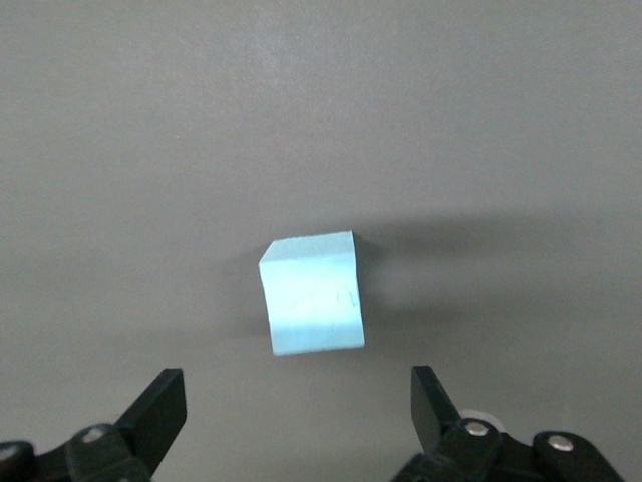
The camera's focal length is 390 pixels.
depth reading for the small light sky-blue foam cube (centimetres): 22.5
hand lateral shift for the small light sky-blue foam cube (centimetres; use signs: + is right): 0.1
